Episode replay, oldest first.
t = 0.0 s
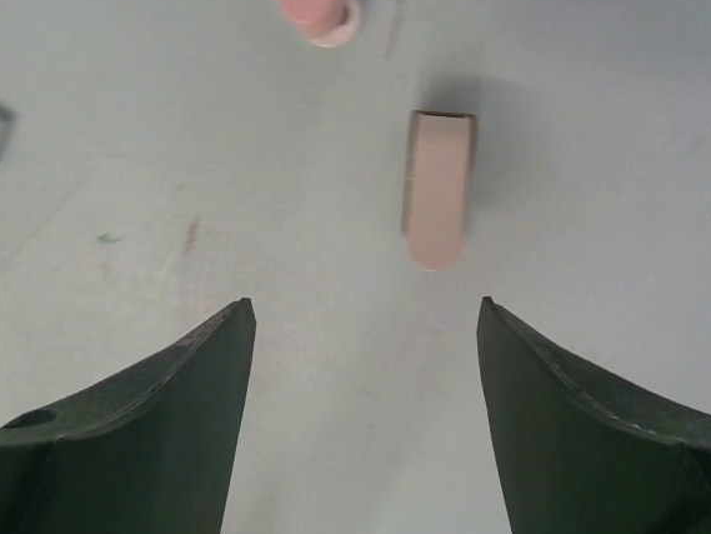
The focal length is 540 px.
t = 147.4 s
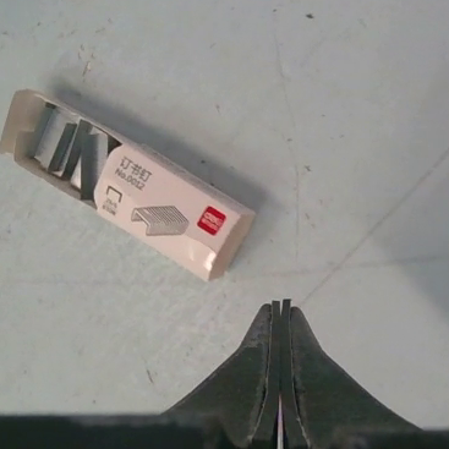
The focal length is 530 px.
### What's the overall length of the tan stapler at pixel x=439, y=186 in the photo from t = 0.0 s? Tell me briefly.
Around 6.3 centimeters long.

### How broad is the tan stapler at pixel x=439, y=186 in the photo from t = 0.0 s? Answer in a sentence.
I'd say 2.5 centimeters.

